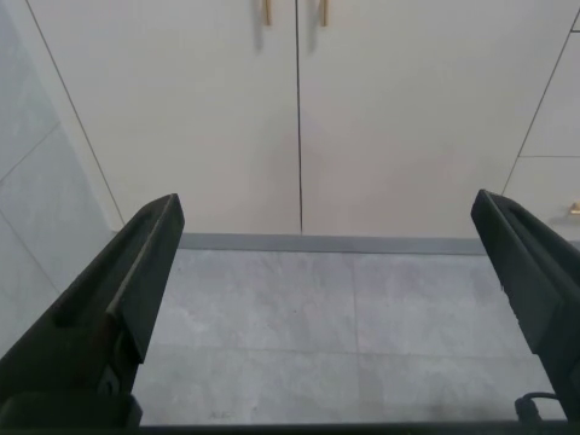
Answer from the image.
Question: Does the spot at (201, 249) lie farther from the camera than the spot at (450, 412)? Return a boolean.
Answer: True

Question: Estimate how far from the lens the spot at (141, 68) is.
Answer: By my estimate, the spot at (141, 68) is 0.675 meters from the camera.

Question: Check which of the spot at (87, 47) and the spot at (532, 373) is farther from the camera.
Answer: When the spot at (87, 47) and the spot at (532, 373) are compared by camera distance, the farther is the spot at (532, 373).

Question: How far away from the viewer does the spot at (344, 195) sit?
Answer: The estimated depth of the spot at (344, 195) from the camera is 0.855 meters.

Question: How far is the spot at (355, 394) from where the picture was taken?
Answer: Measured from the camera, the spot at (355, 394) is 0.776 meters away.

